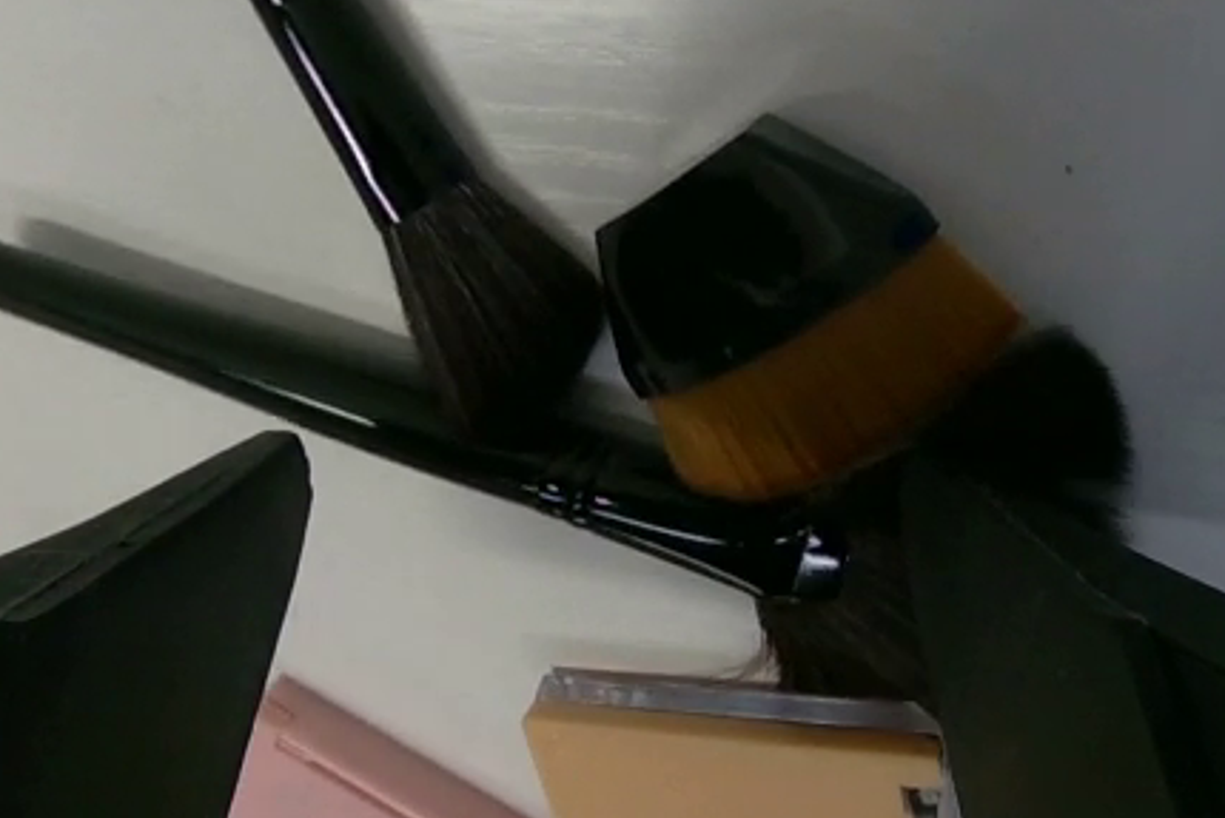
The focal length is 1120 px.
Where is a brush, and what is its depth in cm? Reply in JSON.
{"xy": [799, 312], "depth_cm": 12.5}
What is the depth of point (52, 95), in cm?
17.4
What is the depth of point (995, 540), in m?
0.11
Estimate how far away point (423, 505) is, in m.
0.18
